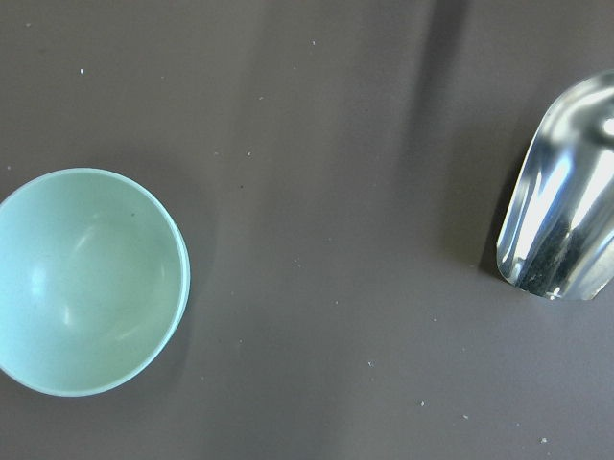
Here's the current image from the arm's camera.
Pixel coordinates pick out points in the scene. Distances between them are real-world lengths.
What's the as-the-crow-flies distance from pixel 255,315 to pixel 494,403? around 0.170 m
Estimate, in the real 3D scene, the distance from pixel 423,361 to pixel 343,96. around 0.194 m
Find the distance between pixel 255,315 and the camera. around 0.309 m
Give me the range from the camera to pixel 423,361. around 0.298 m
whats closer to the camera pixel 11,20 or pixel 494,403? pixel 494,403
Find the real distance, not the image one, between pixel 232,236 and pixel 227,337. around 0.071 m
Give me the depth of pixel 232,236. around 0.316 m
